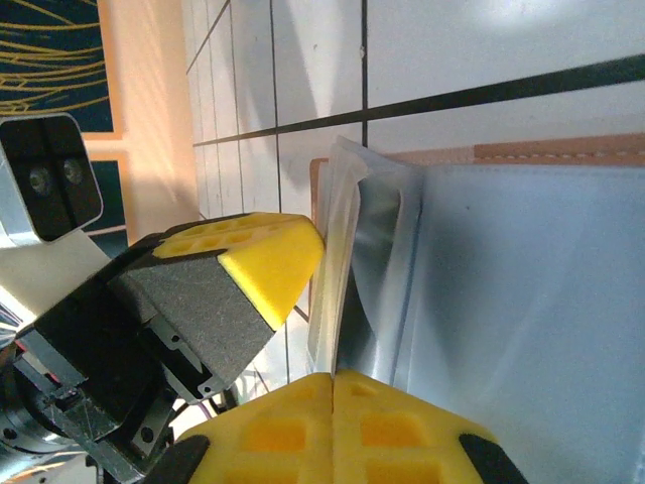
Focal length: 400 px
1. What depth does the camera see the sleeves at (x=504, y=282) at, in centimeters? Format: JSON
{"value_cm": 9.0}
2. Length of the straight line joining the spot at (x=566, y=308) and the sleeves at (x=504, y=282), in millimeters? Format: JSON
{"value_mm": 15}
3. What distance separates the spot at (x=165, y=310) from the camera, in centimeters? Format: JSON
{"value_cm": 14.0}
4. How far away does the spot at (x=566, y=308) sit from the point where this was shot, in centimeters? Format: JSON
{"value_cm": 7.7}
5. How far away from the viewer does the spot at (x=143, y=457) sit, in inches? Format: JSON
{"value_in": 5.5}
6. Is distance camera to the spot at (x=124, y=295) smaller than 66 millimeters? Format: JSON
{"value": false}
